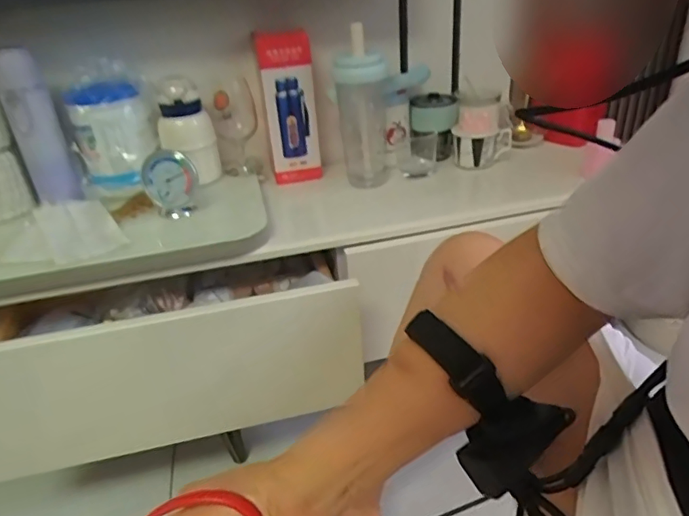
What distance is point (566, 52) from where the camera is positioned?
1013 mm

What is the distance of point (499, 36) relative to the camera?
1.011m

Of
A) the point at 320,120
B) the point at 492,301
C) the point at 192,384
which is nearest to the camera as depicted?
the point at 492,301

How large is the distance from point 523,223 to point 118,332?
0.560 meters

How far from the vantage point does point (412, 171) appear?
920mm

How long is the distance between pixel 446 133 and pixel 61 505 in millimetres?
903

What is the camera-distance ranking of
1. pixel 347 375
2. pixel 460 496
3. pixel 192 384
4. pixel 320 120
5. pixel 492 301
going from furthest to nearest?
pixel 320 120, pixel 347 375, pixel 192 384, pixel 460 496, pixel 492 301

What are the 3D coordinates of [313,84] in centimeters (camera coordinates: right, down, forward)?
(-5.3, -29.9, 88.8)

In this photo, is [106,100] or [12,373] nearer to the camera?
[12,373]

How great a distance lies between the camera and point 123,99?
753 mm

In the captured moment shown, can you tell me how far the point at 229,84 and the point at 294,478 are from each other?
2.521 ft

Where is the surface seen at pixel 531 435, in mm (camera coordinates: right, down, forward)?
(116, 110, 318)

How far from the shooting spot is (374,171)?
884 mm

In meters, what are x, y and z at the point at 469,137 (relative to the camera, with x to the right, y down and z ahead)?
(0.219, -0.213, 0.904)

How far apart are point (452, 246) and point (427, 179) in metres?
0.338

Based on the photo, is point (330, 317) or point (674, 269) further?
point (330, 317)

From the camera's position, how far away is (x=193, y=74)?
0.819 metres

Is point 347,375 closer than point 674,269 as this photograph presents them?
No

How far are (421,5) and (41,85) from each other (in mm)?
626

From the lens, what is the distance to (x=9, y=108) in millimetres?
712

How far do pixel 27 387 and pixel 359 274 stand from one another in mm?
443

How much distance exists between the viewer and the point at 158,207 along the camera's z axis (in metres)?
0.757

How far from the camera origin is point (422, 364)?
311mm
